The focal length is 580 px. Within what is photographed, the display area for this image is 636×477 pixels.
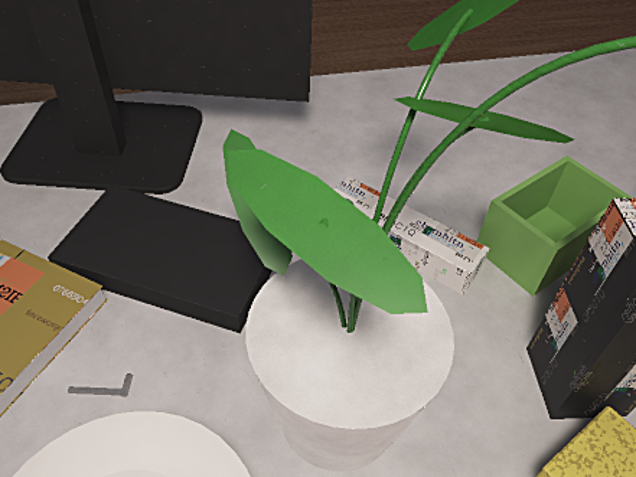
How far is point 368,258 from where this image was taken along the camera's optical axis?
0.746 ft

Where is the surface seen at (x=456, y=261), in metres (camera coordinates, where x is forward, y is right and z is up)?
(0.583, 0.140, -0.023)

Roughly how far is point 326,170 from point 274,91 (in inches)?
4.76

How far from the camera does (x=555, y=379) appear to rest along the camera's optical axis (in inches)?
19.66

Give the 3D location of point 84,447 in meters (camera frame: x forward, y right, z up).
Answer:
(0.468, -0.190, -0.170)

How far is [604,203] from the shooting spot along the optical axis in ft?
2.049

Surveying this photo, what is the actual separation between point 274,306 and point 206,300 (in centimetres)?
14.8

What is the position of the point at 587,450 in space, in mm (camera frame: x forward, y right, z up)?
(454, 213, -167)

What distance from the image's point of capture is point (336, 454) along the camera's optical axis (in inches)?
16.68

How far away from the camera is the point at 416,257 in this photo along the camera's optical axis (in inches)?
23.99

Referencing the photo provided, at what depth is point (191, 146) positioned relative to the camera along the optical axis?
0.732 metres

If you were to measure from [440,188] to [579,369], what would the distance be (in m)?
0.306

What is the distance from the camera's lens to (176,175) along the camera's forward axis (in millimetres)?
694

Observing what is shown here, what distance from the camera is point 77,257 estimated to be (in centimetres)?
57.9

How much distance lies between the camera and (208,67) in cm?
64.3

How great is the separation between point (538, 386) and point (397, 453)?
15.1cm
